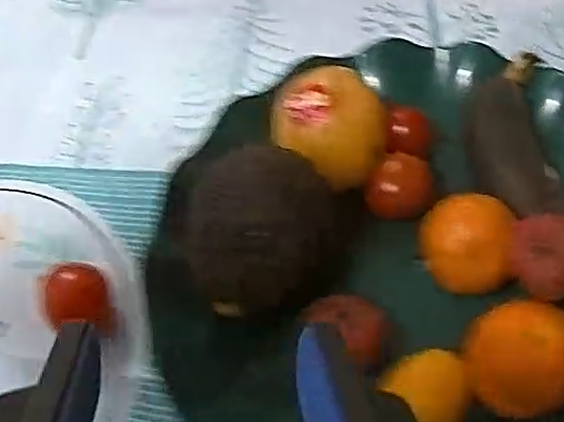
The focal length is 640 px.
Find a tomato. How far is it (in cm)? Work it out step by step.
Pixel: (77, 292)
Edge pixels: (42, 298), (110, 298)
Apparent span = 110 − 42 = 68 px
True span ≈ 3.0 cm
Depth = focal length × true span / apparent span = 640 × 3.0 / 68 = 28.2 cm
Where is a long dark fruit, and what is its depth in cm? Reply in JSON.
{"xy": [510, 130], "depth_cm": 26.0}
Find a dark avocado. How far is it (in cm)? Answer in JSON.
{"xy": [262, 225], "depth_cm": 23.4}
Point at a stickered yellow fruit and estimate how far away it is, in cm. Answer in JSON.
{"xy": [324, 113], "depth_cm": 26.5}
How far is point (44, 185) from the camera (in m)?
0.347
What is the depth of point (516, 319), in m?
0.206
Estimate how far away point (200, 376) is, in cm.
24.1
